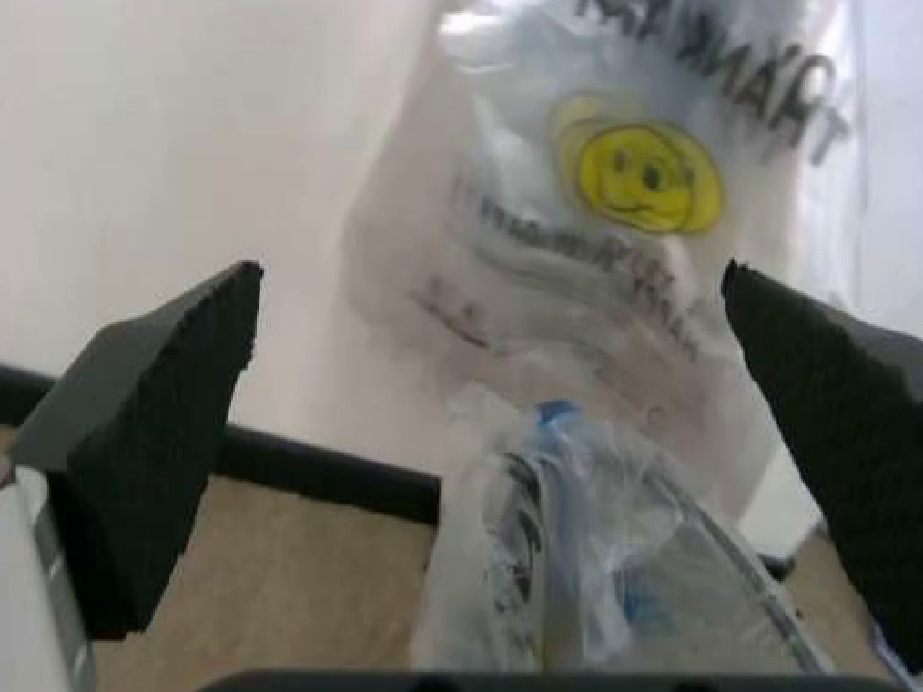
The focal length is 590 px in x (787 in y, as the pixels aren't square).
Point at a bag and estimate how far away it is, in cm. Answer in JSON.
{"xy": [630, 115], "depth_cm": 42.1}
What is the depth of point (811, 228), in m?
0.390
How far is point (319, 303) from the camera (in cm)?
50.2
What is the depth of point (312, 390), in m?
0.543
